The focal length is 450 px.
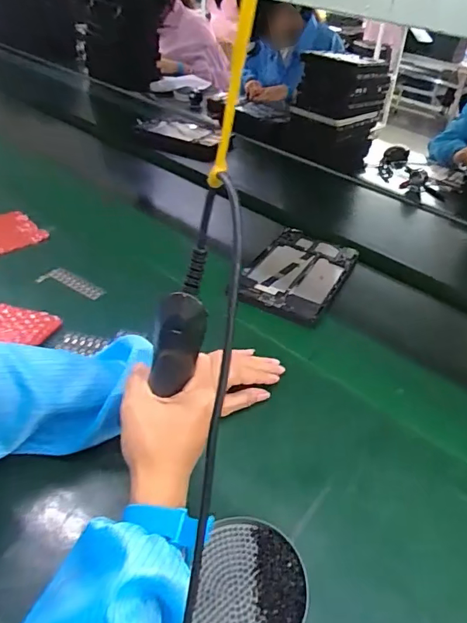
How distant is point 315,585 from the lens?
39.9 centimetres

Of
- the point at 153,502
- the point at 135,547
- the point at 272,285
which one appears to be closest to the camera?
the point at 135,547

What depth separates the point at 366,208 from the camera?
1014mm

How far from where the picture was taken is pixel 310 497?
0.453 metres

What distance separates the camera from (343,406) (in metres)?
0.545

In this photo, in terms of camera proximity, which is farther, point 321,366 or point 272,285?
point 272,285

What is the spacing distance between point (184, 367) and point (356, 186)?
83.5 centimetres

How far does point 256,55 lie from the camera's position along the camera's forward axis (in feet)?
5.215

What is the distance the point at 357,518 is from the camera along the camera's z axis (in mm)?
437

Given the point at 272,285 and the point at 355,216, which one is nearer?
the point at 272,285

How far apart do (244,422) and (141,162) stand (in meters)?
0.809

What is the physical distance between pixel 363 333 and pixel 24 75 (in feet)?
5.346

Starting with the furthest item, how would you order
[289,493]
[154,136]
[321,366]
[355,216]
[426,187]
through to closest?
[154,136] → [426,187] → [355,216] → [321,366] → [289,493]

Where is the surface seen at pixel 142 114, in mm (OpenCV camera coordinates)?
(-265, -598, 1359)

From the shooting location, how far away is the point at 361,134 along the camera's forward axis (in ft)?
3.845

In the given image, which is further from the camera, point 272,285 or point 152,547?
point 272,285

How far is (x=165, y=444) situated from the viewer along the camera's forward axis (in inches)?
14.18

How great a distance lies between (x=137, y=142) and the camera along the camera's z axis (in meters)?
1.204

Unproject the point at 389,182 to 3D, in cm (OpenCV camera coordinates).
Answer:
(41.0, -33.7, 109.9)

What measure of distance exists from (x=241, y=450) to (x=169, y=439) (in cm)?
14.8

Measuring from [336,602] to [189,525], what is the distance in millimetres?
151

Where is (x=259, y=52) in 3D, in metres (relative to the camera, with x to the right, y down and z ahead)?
(0.099, -0.954, 1.576)

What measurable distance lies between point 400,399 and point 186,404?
0.313 metres
